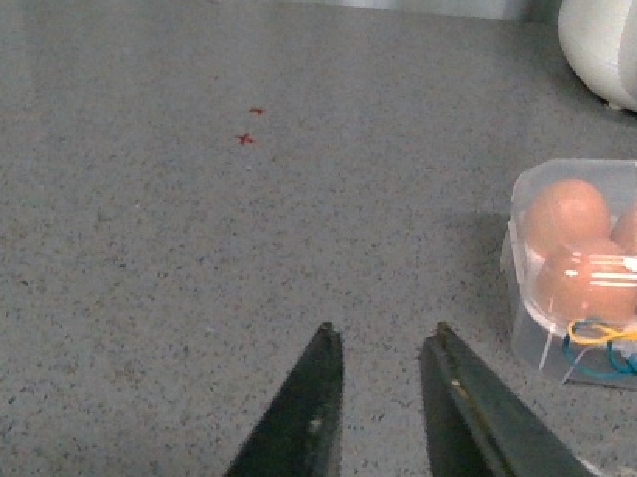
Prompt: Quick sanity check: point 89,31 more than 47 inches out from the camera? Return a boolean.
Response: false

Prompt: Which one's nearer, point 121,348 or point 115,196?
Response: point 121,348

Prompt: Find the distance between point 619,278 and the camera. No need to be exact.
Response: 10 inches

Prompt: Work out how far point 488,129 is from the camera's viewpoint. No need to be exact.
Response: 19 inches

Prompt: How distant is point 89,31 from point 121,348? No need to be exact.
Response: 17 inches

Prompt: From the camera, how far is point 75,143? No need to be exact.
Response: 17 inches

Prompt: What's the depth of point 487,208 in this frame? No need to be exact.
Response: 15 inches

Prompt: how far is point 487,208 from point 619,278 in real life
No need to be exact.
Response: 6 inches

